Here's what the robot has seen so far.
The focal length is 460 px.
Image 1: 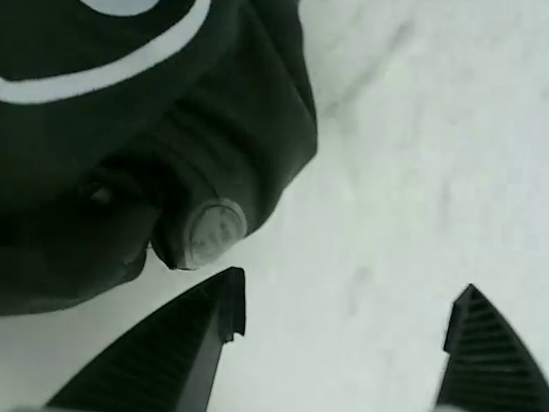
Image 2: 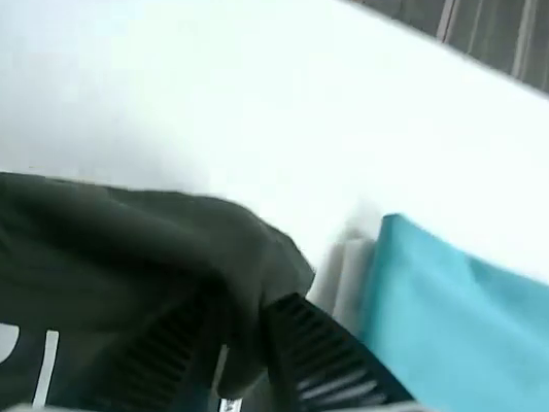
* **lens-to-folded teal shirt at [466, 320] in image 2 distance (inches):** 8.8
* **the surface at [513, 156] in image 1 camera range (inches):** 7.1
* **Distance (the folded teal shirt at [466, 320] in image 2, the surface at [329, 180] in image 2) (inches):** 4.0
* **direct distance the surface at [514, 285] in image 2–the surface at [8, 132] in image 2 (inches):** 10.6
